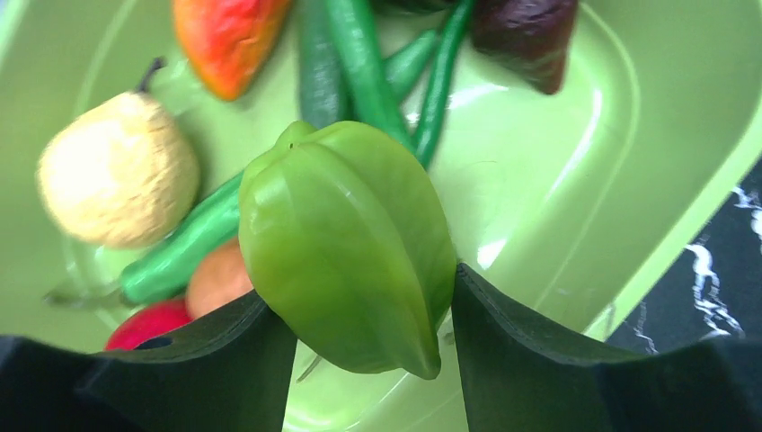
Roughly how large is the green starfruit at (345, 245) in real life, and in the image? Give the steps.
Actual span: about 7.1 cm
Edges: (336, 364), (356, 122)
Span in pixels = sqrt((356 - 336)^2 + (364 - 122)^2) = 243 px
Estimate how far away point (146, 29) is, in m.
0.21
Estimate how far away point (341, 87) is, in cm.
18.8
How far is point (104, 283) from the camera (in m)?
0.26
